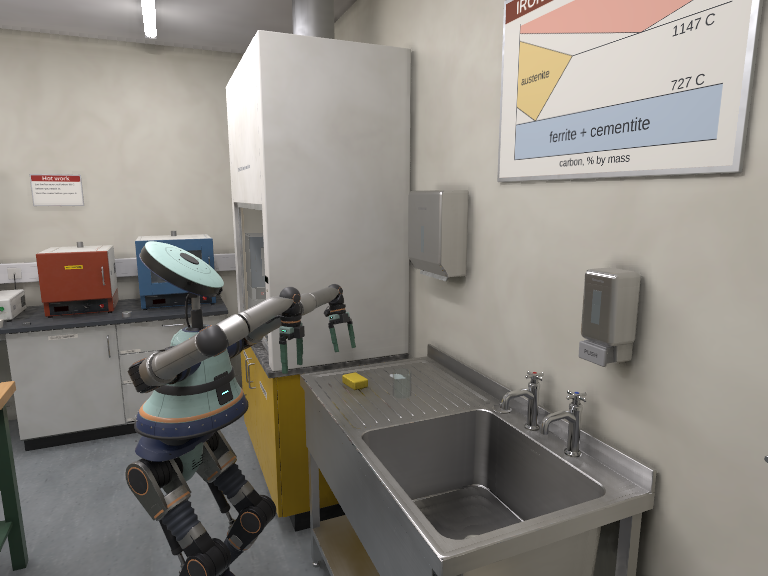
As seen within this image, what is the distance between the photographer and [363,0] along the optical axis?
2.795 metres

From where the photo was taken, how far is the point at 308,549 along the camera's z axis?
7.782ft

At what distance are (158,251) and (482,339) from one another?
3.938ft

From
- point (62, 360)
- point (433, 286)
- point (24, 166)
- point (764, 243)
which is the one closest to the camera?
point (764, 243)

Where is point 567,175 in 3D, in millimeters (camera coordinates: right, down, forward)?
(534, -328, 1466)

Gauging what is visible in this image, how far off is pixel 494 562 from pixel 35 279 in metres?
3.795

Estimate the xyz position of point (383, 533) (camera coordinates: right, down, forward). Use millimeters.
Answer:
(-1, 660, 1354)

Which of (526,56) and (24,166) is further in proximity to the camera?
(24,166)

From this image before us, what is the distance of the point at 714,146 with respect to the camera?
42.14 inches

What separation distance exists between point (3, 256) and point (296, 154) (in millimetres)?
2732

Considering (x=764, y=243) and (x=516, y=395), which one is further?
(x=516, y=395)

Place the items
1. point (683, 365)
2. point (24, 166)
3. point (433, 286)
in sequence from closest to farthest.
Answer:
1. point (683, 365)
2. point (433, 286)
3. point (24, 166)

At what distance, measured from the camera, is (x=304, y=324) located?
231.4 centimetres

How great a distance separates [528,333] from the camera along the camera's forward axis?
1698mm

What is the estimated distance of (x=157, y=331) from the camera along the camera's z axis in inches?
134.52

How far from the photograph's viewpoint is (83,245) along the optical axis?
3.753 m

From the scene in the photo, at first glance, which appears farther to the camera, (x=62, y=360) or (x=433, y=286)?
(x=62, y=360)

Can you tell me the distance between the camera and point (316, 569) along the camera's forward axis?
2245 mm

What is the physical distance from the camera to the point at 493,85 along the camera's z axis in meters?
1.775

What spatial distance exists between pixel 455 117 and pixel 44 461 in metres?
3.210

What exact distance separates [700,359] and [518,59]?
1059 mm

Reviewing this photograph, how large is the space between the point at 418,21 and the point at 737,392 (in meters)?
1.923

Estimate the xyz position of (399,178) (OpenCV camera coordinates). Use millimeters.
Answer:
(73, -518, 2380)
